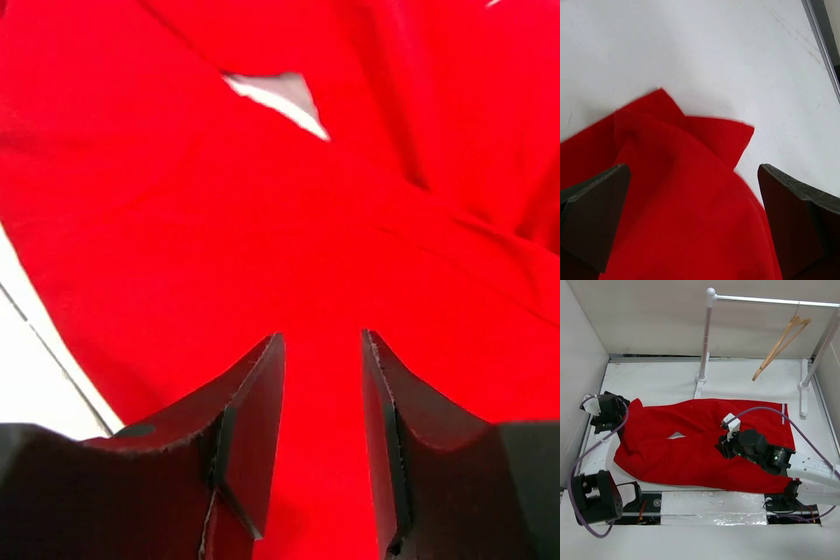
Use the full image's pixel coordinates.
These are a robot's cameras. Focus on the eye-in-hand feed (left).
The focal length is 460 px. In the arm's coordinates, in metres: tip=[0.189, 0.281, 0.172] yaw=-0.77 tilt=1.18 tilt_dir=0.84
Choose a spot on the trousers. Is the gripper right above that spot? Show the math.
Trousers: pixel (453, 175)
Spot straight below the gripper: (349, 381)
Error right in the picture ~ 0.069 m
Error up in the picture ~ 0.130 m
Picture right, in the arm's axes = (cos(yaw), sin(yaw)) = (cos(-0.77), sin(-0.77)) = (0.718, -0.696)
Picture up, in the arm's axes = (-sin(yaw), cos(yaw)) = (0.696, 0.718)
Move = error right * picture right + error up * picture up = 0.069 * (0.718, -0.696) + 0.130 * (0.696, 0.718) = (0.140, 0.045) m
Target = tip + move = (0.189, 0.281) + (0.140, 0.045) = (0.329, 0.326) m
Length of the move = sqrt(0.140**2 + 0.045**2) = 0.147 m
Lined up (within 0.02 m)? 0.147 >= 0.02, so no
